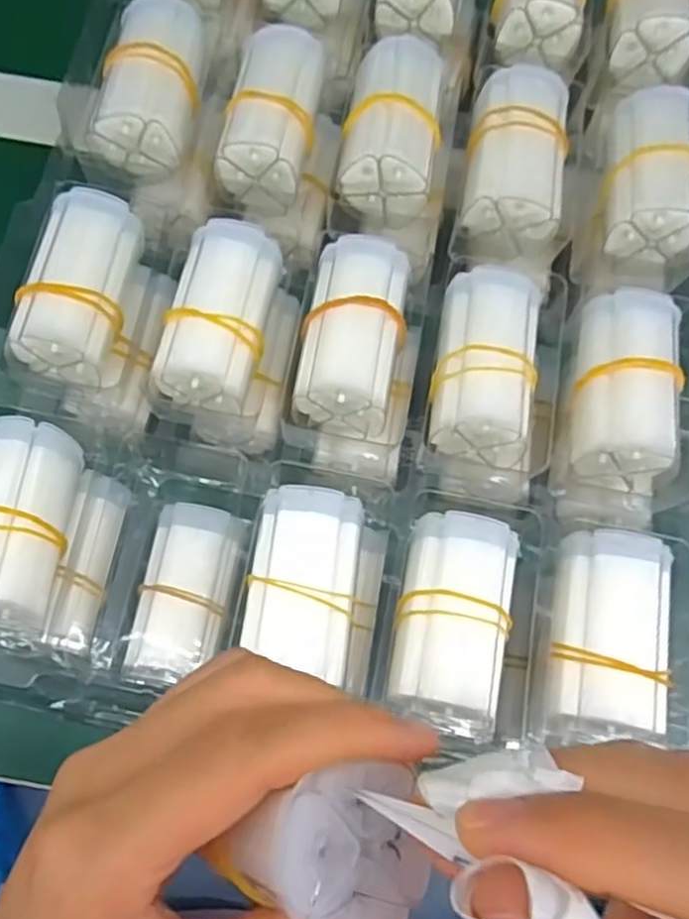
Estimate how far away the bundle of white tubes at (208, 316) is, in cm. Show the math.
Opposite edges: (245, 221), (193, 408)
Real span: about 7.3 cm
Apparent span = sqrt((245 - 193)^2 + (408 - 221)^2) = 194 px
Focal length: about 720 px
Distance from the camera = focal length * real span / apparent span = 720 * 7.3 / 194 = 27.1 cm
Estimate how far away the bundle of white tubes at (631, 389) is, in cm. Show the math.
Opposite edges: (632, 288), (618, 487)
Real span: about 7.5 cm
Apparent span = sqrt((632 - 618)^2 + (487 - 288)^2) = 199 px
Distance from the camera = focal length * real span / apparent span = 720 * 7.5 / 199 = 27.1 cm
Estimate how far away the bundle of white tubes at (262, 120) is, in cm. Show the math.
Opposite edges: (300, 27), (245, 207)
Real span: about 7.8 cm
Apparent span = sqrt((300 - 245)^2 + (207 - 27)^2) = 188 px
Distance from the camera = focal length * real span / apparent span = 720 * 7.8 / 188 = 29.9 cm
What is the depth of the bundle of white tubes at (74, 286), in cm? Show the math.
Opposite edges: (115, 196), (43, 374)
Real span: about 7.3 cm
Apparent span = sqrt((115 - 43)^2 + (374 - 196)^2) = 192 px
Distance from the camera = focal length * real span / apparent span = 720 * 7.3 / 192 = 27.4 cm
